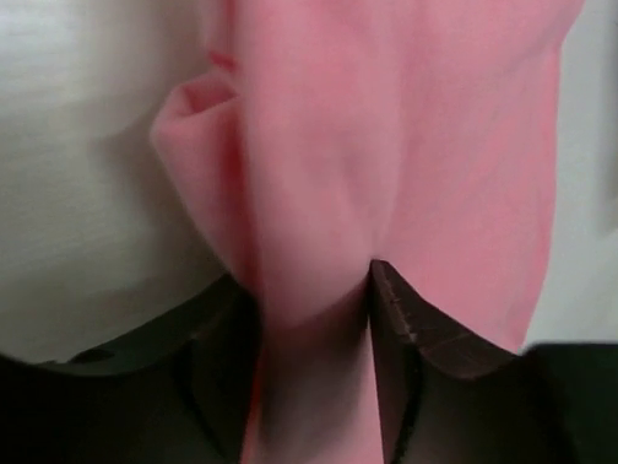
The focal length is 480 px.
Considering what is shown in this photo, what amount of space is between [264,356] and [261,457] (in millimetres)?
32

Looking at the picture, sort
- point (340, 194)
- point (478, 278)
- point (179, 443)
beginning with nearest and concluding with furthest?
point (179, 443), point (340, 194), point (478, 278)

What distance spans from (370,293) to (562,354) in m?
0.097

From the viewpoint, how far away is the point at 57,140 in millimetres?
107

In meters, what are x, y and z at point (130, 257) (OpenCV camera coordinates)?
(-0.045, 0.006, 0.124)

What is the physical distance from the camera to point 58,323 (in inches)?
4.62

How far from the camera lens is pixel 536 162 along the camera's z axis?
0.806 feet

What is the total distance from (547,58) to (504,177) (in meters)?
0.063

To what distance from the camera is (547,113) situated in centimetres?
24.4

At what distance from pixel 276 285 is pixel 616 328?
47.6 cm

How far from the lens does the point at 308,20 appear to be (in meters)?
0.114

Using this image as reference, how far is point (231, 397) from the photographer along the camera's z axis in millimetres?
105

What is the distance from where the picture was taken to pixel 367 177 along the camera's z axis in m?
0.137

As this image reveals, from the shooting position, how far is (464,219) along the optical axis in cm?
20.4

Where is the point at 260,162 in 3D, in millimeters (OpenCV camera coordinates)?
(-11, -16, 110)

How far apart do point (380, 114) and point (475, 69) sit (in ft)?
0.193

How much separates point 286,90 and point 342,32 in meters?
0.026

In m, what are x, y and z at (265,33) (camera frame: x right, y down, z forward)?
(-0.010, -0.045, 0.107)

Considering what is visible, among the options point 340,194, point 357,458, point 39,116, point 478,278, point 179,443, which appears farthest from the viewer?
point 478,278

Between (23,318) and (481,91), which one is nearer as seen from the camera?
(23,318)

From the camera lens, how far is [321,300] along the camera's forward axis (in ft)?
0.426

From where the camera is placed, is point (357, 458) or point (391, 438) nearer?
point (391, 438)

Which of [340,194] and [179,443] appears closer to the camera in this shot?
[179,443]
